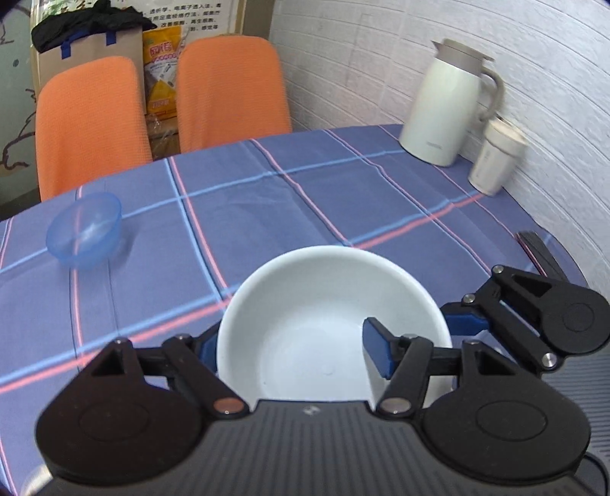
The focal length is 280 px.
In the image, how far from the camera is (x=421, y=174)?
467mm

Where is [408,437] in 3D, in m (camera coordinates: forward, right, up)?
(0.049, 0.020, -0.038)

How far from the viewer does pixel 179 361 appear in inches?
2.87

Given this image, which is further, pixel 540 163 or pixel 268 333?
pixel 540 163

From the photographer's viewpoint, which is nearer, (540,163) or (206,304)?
(206,304)

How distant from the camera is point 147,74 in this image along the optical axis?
77.1 centimetres

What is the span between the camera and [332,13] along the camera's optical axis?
678mm

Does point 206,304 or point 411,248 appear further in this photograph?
point 411,248

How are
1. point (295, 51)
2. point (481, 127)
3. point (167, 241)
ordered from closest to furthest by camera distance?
1. point (167, 241)
2. point (481, 127)
3. point (295, 51)

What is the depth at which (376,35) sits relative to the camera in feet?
1.97

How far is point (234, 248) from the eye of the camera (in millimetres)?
284

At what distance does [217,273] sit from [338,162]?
10.89 inches

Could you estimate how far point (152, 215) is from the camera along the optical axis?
0.30m

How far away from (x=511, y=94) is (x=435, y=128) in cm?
19.6

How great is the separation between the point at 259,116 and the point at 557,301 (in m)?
0.90

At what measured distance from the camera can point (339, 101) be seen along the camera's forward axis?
0.83m

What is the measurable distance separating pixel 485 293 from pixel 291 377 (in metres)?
0.11

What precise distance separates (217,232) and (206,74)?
2.114 ft

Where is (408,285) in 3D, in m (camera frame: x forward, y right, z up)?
(0.128, 0.044, -0.014)

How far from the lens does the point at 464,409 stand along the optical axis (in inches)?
2.07

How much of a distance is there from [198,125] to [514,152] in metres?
0.78

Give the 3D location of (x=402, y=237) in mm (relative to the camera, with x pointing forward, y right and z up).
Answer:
(339, 108, 21)

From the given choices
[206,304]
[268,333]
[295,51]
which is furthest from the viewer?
[295,51]
